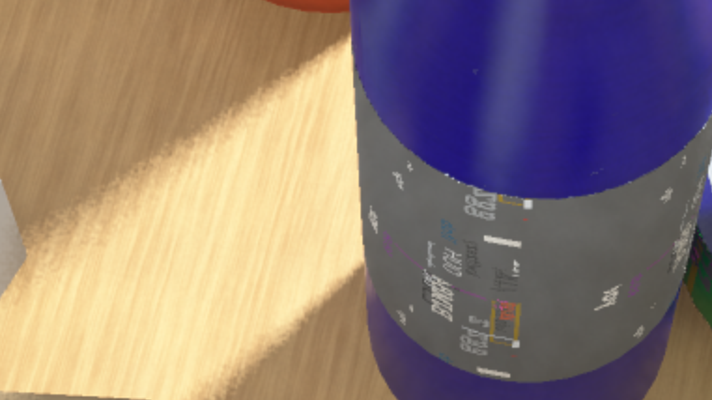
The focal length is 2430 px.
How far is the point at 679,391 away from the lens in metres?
0.479

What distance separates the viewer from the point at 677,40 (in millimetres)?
346

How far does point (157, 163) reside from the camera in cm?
50.4

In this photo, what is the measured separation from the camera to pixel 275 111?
0.509 metres

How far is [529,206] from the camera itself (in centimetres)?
37.3

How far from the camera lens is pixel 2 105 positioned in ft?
1.678

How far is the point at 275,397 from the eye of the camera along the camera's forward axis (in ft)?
1.578
